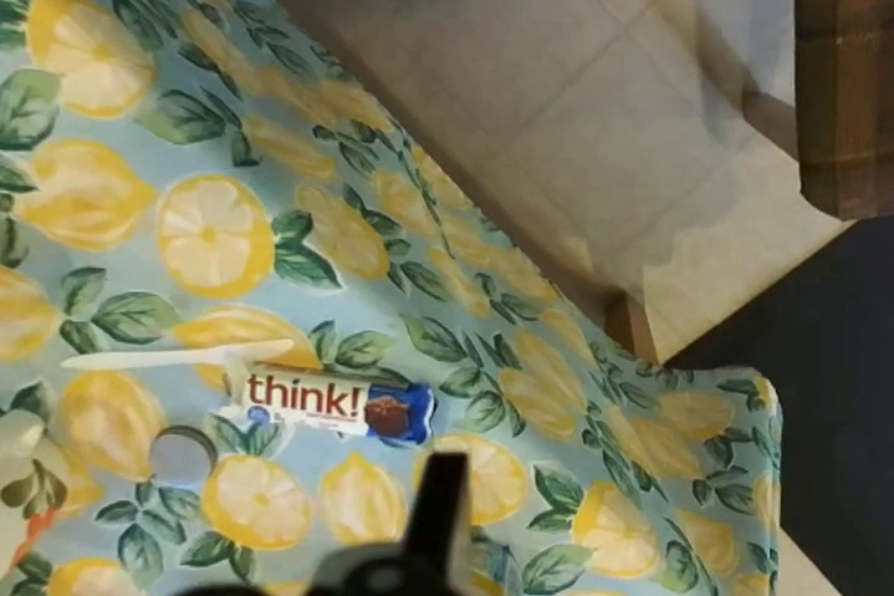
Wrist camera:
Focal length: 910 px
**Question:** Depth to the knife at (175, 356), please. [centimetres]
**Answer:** 60.1

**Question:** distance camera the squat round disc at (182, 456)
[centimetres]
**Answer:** 63.1

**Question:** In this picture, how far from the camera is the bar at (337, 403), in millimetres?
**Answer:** 592

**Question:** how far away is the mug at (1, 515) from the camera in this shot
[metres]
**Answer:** 0.549

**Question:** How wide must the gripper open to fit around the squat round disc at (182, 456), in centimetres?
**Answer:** 4.1

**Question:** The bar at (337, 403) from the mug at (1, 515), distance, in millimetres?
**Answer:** 207

